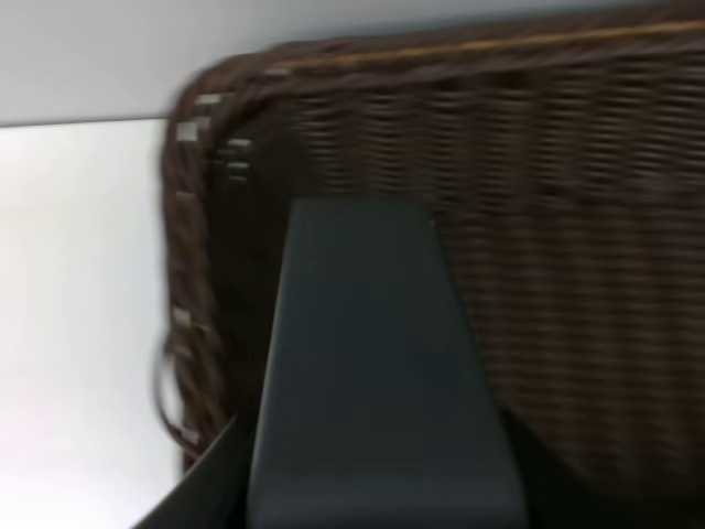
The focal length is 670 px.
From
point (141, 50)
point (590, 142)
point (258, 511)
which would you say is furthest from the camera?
point (141, 50)

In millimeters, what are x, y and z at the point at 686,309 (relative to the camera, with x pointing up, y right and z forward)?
(-18, 145, 299)

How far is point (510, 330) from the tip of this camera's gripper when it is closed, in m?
0.186

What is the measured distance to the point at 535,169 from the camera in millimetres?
296

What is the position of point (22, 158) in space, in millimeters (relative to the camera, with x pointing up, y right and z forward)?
(52, -159, 320)

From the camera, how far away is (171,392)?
316mm

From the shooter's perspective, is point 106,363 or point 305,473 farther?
point 106,363

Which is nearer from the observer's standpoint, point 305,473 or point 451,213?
point 305,473

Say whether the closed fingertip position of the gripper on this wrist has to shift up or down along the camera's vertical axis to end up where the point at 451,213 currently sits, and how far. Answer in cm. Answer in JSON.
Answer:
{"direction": "up", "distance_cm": 5.5}

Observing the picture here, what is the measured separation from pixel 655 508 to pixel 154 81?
30.1 centimetres

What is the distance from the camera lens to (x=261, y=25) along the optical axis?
0.331 m

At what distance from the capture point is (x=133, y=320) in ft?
1.013

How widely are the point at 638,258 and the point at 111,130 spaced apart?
252mm

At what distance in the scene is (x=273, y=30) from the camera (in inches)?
13.04

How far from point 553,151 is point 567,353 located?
89mm

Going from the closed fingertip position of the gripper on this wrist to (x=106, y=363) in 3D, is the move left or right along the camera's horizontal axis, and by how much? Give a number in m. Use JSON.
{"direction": "left", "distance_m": 0.118}

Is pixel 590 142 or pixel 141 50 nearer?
pixel 590 142

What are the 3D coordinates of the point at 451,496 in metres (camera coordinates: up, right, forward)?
(-0.027, 0.011, 0.081)

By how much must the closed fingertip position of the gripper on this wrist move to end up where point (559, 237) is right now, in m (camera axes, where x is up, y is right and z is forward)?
(0.044, 0.087, 0.179)

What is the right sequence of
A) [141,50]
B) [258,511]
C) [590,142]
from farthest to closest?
1. [141,50]
2. [590,142]
3. [258,511]

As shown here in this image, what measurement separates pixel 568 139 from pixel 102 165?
21.3 cm

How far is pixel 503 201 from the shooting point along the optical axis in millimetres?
303

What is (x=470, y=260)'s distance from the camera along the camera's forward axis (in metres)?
0.300

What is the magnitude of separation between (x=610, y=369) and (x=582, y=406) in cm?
2.1

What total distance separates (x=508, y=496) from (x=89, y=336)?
26.7cm

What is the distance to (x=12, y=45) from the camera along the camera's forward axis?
1.072 ft

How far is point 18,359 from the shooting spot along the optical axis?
1.002 feet
